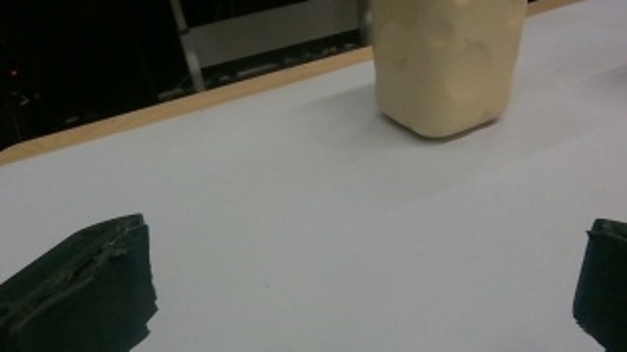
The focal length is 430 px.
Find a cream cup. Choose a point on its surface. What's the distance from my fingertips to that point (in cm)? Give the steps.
Where the fingertips would meet: pixel (359, 246), depth ≈ 11.4 cm
Cream cup: pixel (446, 52), depth ≈ 26.9 cm
Forward = object depth − fingertip depth = 26.9 − 11.4 = 15.5 cm
Right of the fingertips ≈ 6.8 cm
Down from the fingertips ≈ -11.0 cm
Distance = √(forward² + right² + down²) = √(15.5² + 6.8² + (-11.0)²) = 20.2 cm
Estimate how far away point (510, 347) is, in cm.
18.1
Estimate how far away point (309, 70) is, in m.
0.515
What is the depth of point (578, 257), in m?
0.215
